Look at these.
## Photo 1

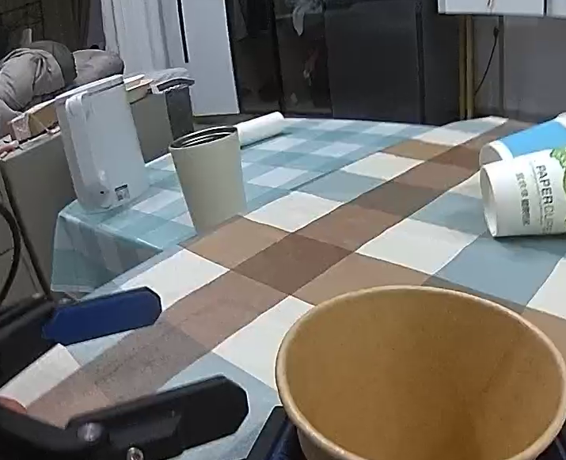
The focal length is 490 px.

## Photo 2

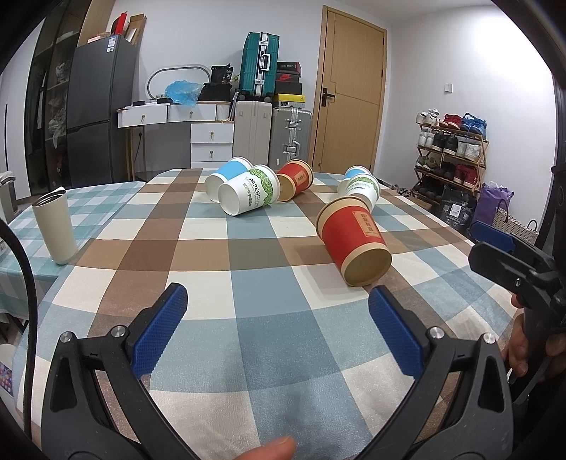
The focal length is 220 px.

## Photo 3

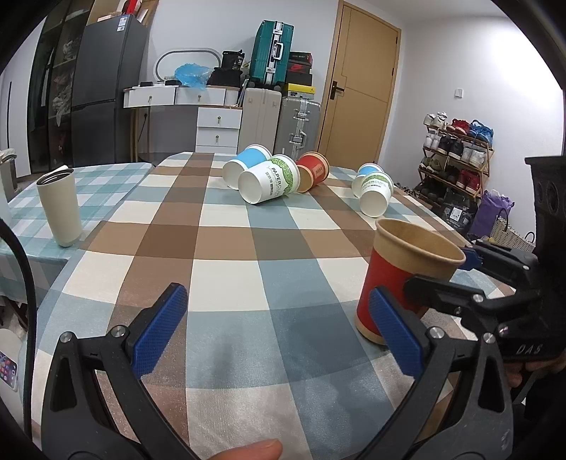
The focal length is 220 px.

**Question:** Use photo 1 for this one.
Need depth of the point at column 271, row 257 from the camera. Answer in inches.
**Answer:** 15.1 in from the camera.

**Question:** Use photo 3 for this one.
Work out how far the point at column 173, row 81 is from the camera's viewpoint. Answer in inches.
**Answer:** Close to 64.3 in.

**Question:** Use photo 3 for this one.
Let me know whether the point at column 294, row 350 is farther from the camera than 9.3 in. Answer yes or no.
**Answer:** no

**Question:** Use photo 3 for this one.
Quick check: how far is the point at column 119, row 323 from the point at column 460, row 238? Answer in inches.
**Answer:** Roughly 25.5 in in a straight line.

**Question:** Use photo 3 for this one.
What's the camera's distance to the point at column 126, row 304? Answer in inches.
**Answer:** Roughly 5.9 in.

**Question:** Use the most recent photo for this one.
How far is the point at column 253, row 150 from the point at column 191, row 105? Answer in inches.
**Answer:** Roughly 78.3 in in a straight line.

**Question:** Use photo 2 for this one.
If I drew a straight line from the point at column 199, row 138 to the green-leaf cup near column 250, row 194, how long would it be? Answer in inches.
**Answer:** Close to 68.6 in.

